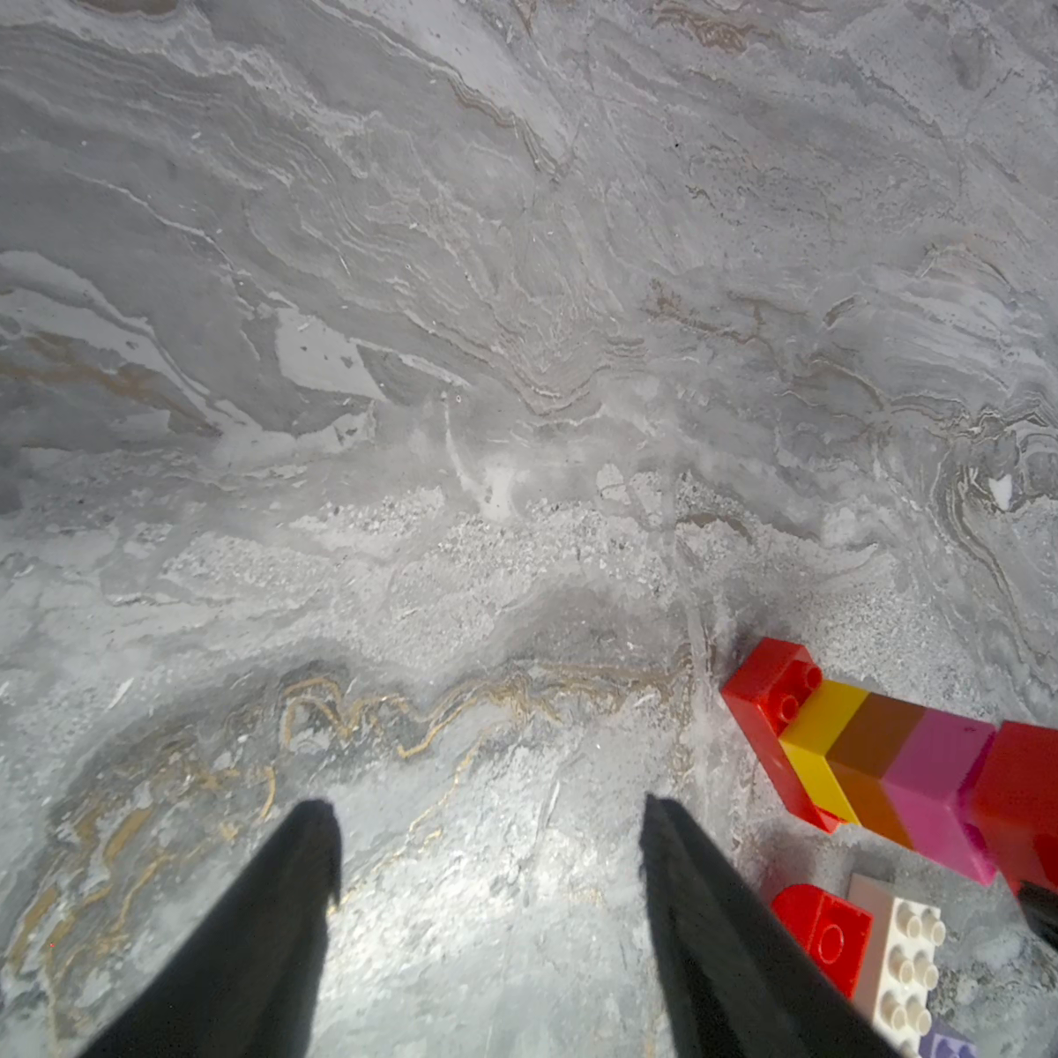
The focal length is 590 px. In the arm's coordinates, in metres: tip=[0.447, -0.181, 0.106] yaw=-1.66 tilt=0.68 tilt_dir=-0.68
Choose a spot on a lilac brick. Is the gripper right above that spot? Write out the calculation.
Lilac brick: at (931, 773)
Where the gripper would land: (367, 704)
Offset right in the picture ~ 0.155 m
Offset up in the picture ~ -0.020 m
Picture right, in the arm's axes = (cos(yaw), sin(yaw)) = (cos(-1.66), sin(-1.66)) = (-0.089, -0.996)
Picture up, in the arm's axes = (-sin(yaw), cos(yaw)) = (0.996, -0.089)
Move = offset right * picture right + offset up * picture up = 0.155 * (-0.089, -0.996) + (-0.020) * (0.996, -0.089) = (-0.034, -0.153) m
Target = tip + move = (0.447, -0.181) + (-0.034, -0.153) = (0.413, -0.334) m
Distance to move = sqrt((-0.034)**2 + (-0.153)**2) = 0.157 m
Lined up (within 0.02 m)? 0.157 >= 0.02, so no
